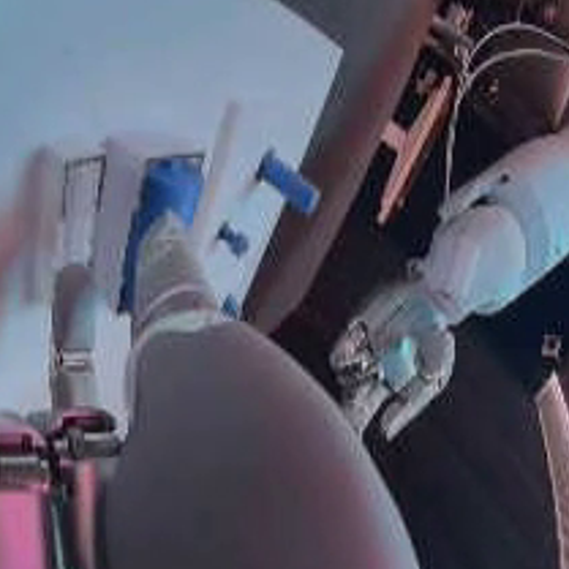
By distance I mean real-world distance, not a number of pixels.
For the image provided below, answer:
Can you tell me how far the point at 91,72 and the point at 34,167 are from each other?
0.034 m

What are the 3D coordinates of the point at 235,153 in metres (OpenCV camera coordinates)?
(-0.027, -0.065, 0.226)

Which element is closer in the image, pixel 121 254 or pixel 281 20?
pixel 121 254

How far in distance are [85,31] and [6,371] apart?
121 millimetres

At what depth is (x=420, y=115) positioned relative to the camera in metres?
1.542

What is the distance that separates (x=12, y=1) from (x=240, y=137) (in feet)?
0.515

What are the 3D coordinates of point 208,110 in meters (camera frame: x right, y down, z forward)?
(-0.035, -0.073, 0.185)

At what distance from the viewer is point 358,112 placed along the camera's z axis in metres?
0.474

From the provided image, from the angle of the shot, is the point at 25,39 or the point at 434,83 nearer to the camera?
the point at 25,39

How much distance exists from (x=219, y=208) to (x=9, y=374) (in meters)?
0.152

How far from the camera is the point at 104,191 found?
0.424 ft

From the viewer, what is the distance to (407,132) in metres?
1.553

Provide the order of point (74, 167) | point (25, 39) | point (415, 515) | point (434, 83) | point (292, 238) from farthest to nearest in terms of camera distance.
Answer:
point (434, 83) > point (415, 515) > point (292, 238) > point (74, 167) > point (25, 39)

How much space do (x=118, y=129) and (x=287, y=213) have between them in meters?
0.280

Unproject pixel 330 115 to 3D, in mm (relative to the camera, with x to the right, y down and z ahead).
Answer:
(53, -135, 377)

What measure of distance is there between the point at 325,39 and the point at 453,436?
5.457ft

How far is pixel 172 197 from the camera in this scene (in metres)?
0.141

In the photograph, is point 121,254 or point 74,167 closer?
point 74,167

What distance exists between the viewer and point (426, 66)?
1.475m

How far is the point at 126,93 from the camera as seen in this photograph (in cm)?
13.1

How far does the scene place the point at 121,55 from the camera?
0.121m

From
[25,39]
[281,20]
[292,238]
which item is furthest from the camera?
[292,238]

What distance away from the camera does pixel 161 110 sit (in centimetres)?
15.5
